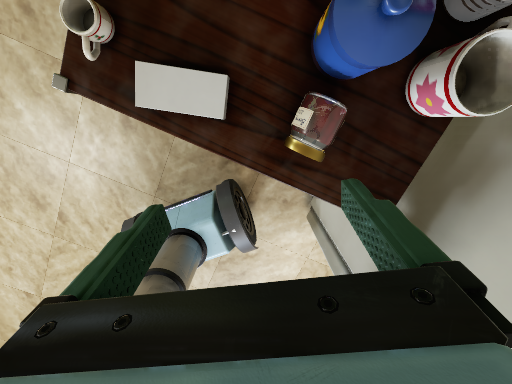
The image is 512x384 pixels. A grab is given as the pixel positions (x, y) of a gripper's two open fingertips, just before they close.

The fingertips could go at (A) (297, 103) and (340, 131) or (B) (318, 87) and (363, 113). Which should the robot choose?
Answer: A

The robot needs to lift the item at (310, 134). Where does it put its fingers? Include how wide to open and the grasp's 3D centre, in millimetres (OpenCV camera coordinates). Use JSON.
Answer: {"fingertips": [[294, 106], [342, 131]], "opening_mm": 90, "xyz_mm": [102, -120, 394]}

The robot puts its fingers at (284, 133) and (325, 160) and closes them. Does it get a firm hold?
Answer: Yes

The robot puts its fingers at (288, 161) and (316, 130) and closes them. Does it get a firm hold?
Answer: No

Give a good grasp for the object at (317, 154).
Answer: [[281, 138], [326, 159]]

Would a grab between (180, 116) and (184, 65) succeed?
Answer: Yes

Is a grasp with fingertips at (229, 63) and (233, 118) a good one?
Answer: No

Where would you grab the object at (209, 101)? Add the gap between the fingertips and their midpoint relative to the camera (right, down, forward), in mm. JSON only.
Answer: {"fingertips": [[183, 118], [186, 63]], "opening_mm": 90, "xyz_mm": [-124, -174, 417]}

